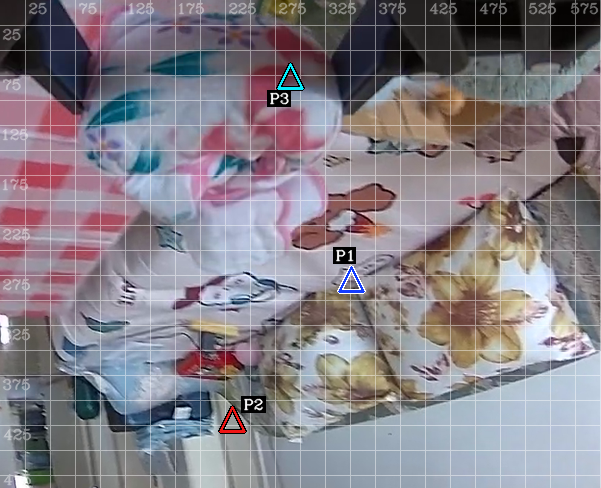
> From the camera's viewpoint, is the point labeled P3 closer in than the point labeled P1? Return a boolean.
true
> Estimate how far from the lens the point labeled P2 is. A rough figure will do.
2.9 m
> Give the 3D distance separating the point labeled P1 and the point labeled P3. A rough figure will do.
1.3 m
